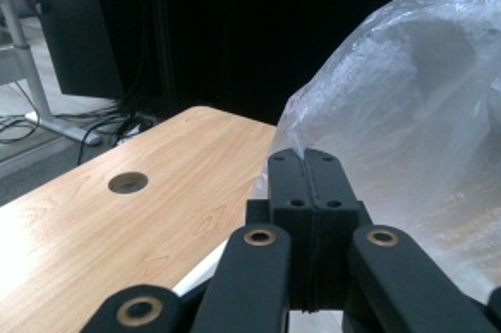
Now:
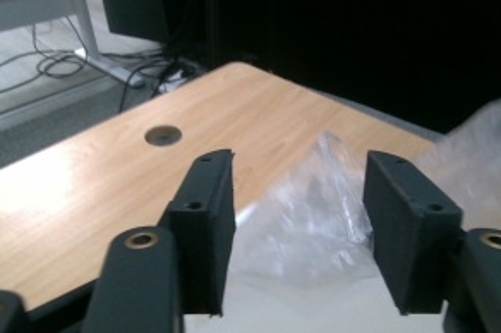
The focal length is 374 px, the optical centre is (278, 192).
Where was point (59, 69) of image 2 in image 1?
[9, 134]
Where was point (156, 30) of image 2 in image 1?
[110, 85]
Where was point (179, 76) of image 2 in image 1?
[137, 130]
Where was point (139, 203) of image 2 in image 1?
[108, 255]
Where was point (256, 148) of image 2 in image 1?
[227, 185]
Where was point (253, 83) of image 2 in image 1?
[216, 123]
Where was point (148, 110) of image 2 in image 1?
[110, 158]
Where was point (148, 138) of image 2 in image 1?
[112, 186]
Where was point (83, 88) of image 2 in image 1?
[36, 151]
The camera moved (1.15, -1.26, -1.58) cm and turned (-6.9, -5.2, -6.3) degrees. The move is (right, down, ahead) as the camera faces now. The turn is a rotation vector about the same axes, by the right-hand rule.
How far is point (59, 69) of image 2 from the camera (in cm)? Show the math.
Match in image 1: (9, 134)
Lens distortion: small
Corrected for the turn = (9, 134) rotated by (6.9, 5.2, 6.3) degrees = (60, 65)
Shift in y = 65 − 69 = -4 px, too small to triangulate
Depth by eye ≈ 181.4 cm
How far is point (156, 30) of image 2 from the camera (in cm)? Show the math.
Match in image 1: (110, 85)
Lens distortion: small
Corrected for the turn = (110, 85) rotated by (6.9, 5.2, 6.3) degrees = (158, 23)
Shift in y = 23 − 30 = -7 px, too small to triangulate
Depth by eye ≈ 177.3 cm
